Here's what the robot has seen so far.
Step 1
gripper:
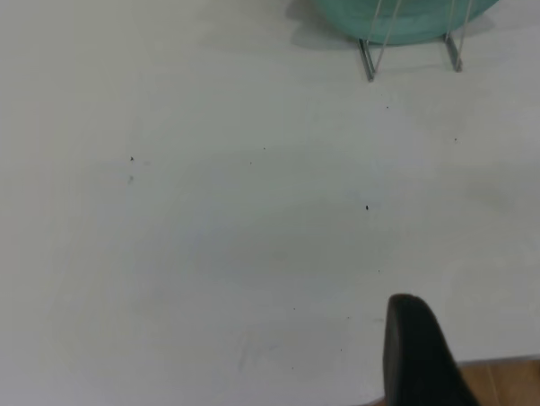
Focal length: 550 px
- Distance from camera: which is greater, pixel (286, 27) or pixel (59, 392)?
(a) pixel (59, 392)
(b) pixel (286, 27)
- b
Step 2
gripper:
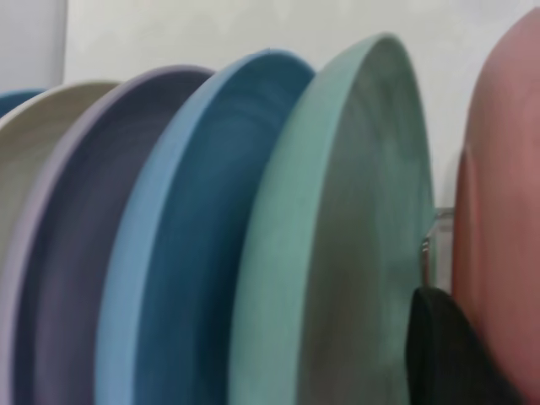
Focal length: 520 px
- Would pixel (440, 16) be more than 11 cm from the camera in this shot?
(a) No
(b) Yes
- b
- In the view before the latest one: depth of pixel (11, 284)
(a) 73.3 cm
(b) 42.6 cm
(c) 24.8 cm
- b
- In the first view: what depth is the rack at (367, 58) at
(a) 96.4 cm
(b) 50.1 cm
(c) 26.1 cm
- b
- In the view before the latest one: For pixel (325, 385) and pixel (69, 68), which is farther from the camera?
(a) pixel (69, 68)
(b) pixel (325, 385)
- a
